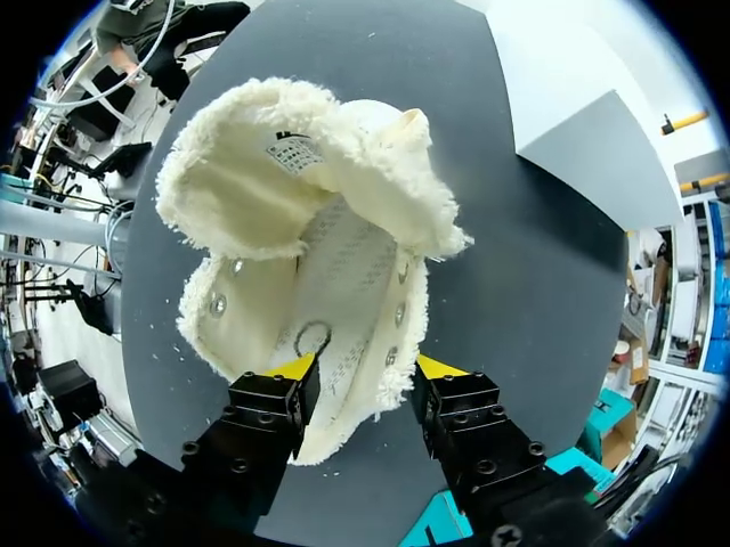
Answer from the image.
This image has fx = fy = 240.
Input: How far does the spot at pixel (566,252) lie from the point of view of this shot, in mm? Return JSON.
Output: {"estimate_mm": 198}
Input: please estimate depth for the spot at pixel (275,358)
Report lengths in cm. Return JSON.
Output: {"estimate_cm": 15.9}
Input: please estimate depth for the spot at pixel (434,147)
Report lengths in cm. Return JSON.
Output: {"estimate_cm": 18.4}
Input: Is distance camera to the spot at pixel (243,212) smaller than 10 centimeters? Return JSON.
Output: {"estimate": true}
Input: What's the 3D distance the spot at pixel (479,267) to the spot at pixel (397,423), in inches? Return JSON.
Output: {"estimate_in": 6.0}
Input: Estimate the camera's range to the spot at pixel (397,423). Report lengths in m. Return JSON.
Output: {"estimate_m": 0.179}
